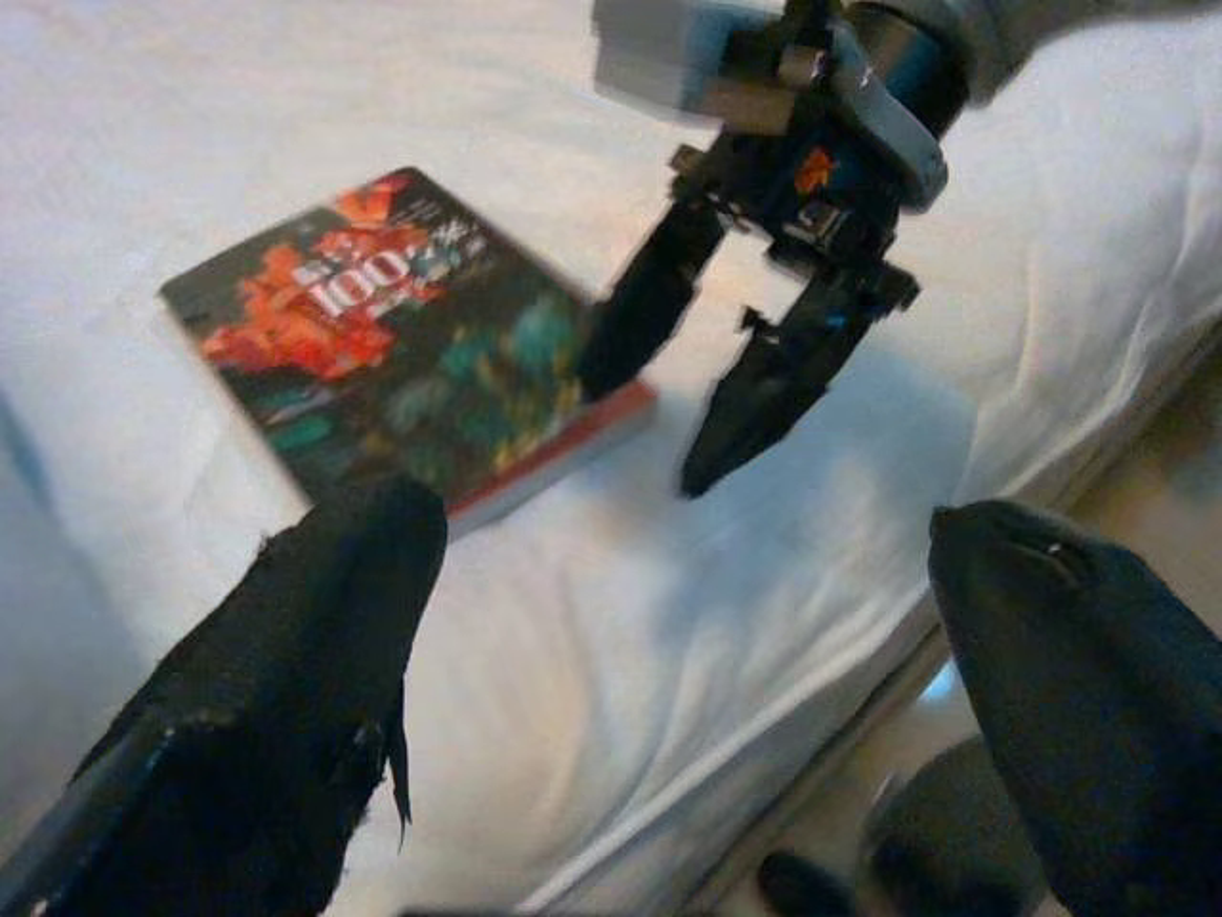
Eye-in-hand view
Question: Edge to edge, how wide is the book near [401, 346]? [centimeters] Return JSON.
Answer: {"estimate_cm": 14.7}

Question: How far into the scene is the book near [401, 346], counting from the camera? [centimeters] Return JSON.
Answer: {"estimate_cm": 34.3}

